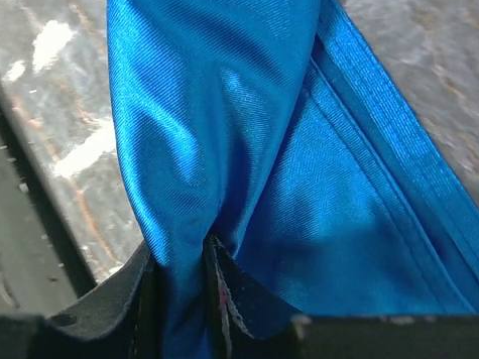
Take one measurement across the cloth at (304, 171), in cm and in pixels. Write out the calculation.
Physical size ~ 8.4 cm
Edges: (128, 194), (439, 154)
Size in the image = sqrt((439 - 128)**2 + (194 - 154)**2) = 314 px
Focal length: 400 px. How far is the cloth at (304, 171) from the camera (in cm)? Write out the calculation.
Depth = focal length * physical size / size in the image = 400 * 8.4 / 314 = 10.7 cm
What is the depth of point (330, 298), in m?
0.128
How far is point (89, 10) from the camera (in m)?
0.156
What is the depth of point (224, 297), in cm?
9.4
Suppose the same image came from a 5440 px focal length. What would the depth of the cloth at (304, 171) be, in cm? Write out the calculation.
Depth = focal length * physical size / size in the image = 5440 * 8.4 / 314 = 145.5 cm
